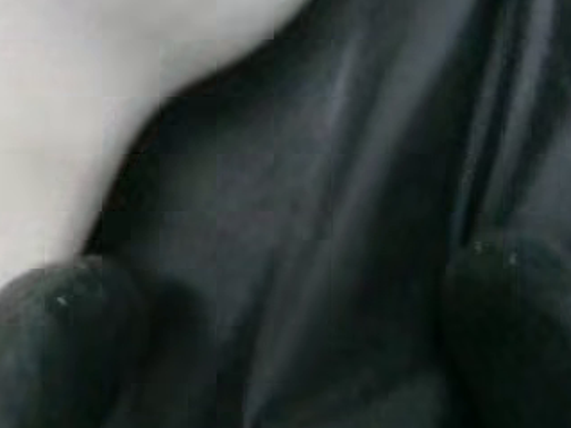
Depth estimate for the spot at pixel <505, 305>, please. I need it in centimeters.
That's 8.5cm.
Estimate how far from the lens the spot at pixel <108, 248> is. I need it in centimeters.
Looks like 10.5cm.
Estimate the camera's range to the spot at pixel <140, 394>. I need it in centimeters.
Its depth is about 9.9cm.
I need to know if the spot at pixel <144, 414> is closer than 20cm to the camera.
Yes
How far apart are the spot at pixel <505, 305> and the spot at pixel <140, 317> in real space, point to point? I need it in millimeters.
Approximately 45mm.
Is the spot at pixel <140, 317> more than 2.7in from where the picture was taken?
Yes
